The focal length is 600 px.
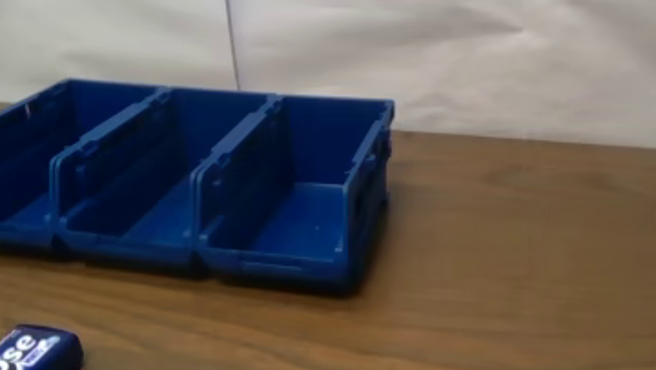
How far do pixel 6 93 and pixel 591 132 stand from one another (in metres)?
0.638

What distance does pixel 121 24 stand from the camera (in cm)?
62.9

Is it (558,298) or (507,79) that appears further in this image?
(507,79)

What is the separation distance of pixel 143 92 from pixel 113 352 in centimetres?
23.7

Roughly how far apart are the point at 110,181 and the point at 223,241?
10.3cm

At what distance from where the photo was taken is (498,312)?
1.202 feet

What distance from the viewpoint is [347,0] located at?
0.547 meters

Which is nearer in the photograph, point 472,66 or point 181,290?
point 181,290

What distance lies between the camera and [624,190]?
1.598 ft

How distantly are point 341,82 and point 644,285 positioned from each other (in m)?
0.333

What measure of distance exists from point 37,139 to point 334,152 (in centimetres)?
23.2

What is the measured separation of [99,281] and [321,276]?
0.159m

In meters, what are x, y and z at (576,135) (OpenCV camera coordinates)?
(0.239, -0.048, 0.550)

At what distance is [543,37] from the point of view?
512mm

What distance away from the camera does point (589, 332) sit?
0.343 meters

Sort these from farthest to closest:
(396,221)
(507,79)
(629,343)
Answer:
(507,79), (396,221), (629,343)

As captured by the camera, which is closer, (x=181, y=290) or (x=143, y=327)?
(x=143, y=327)

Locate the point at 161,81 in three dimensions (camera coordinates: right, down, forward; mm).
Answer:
(-170, -107, 648)

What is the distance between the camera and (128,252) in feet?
1.349

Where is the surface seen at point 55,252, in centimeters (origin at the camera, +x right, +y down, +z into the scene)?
(-18.7, 4.7, 43.8)

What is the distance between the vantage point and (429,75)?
21.97 inches

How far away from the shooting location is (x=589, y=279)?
0.386 metres

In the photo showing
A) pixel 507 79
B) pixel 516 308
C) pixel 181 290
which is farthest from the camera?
pixel 507 79
